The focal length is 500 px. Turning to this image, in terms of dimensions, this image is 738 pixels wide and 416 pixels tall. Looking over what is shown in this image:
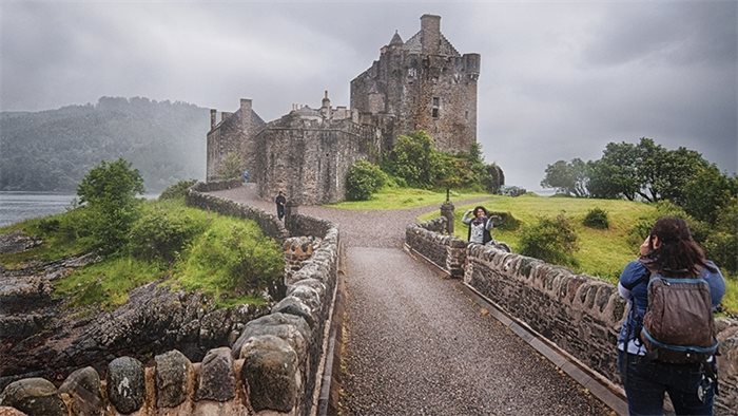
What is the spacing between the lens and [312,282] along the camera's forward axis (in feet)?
20.6

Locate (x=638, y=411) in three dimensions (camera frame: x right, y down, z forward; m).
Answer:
(1.89, 1.42, 3.53)

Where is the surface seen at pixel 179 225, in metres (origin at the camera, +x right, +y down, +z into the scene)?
(-10.30, 0.95, 27.39)

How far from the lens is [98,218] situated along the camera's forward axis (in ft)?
98.5

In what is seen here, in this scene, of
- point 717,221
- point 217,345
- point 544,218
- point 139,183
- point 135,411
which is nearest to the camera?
point 135,411

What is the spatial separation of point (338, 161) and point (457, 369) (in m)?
28.6

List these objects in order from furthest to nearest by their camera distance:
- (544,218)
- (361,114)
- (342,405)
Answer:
(361,114) > (544,218) > (342,405)

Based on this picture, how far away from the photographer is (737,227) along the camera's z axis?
23.7 meters

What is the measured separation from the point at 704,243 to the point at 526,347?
67.8 feet

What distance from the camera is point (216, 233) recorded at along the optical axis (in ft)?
79.2

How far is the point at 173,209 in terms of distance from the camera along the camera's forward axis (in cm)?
3306

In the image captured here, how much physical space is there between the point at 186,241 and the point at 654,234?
83.5 ft

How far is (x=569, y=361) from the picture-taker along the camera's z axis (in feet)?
20.6

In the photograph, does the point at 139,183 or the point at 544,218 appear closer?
the point at 544,218

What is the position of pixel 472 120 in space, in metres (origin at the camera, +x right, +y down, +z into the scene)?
(11.51, -9.64, 55.78)

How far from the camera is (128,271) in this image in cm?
2584

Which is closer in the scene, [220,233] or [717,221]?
[220,233]

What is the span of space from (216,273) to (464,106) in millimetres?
40944

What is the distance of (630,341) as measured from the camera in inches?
147

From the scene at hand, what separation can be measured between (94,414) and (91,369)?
27cm

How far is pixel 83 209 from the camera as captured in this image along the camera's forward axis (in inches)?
1357

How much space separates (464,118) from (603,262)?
35.7 metres
